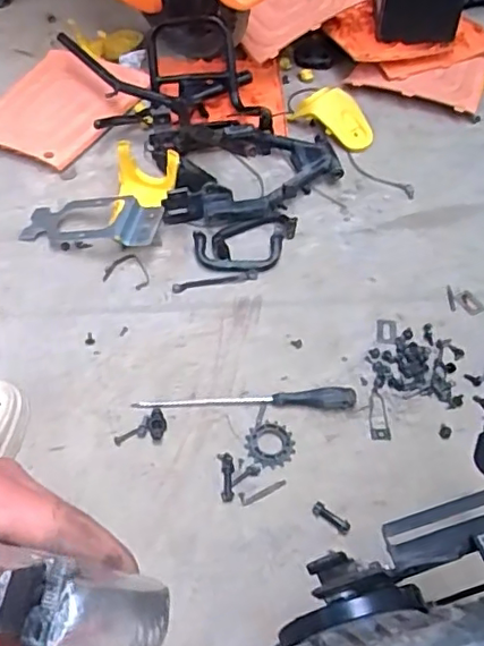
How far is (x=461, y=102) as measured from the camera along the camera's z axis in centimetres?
129.6

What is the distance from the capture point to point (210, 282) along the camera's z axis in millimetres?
1047

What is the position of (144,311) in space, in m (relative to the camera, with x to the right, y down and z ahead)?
(-0.155, -0.019, 1.011)

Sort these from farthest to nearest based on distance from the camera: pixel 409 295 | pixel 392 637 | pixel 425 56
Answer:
pixel 425 56 > pixel 409 295 > pixel 392 637

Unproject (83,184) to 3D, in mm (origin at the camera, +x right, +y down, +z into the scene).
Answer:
(-302, -264, 1189)

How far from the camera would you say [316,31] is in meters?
1.371

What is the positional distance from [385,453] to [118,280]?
1.615ft

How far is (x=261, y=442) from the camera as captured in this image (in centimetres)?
88.5

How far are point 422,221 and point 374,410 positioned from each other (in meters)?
0.397

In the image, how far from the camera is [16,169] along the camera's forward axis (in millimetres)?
1206

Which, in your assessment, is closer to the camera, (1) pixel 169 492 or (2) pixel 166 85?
(1) pixel 169 492

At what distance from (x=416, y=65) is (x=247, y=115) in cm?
40.4

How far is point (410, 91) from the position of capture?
1.326 m

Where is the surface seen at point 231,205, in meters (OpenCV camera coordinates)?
(-0.018, -0.203, 1.098)

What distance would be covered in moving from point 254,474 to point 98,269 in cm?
43.3

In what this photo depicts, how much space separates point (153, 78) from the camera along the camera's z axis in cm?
129.9

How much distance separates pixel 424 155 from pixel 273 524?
763 millimetres

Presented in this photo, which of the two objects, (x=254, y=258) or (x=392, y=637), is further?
(x=254, y=258)

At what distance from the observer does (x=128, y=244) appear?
1.059 metres

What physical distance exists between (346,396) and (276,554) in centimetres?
23.2

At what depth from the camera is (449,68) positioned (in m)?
1.360

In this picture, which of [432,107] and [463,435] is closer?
[463,435]

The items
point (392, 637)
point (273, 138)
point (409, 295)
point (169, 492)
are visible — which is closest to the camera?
point (392, 637)
